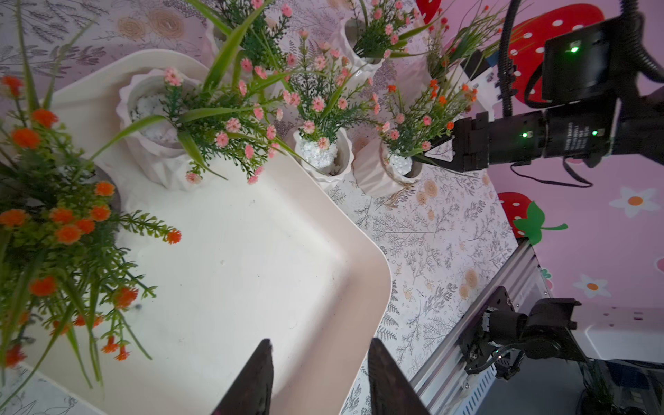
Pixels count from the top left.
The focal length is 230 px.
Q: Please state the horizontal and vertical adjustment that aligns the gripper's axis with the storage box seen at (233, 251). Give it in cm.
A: left 11.1 cm; down 7.9 cm
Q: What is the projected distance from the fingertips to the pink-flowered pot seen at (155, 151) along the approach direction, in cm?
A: 14.3 cm
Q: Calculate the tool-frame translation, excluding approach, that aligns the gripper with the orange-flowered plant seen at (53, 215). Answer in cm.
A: left 14.3 cm; up 3.3 cm
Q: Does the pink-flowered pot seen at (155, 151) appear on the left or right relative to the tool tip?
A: left
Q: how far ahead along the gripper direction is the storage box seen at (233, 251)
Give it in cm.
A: 17.5 cm
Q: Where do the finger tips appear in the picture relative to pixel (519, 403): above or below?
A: above
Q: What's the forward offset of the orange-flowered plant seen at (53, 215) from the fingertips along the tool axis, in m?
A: 0.047 m
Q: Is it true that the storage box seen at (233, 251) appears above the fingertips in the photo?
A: yes
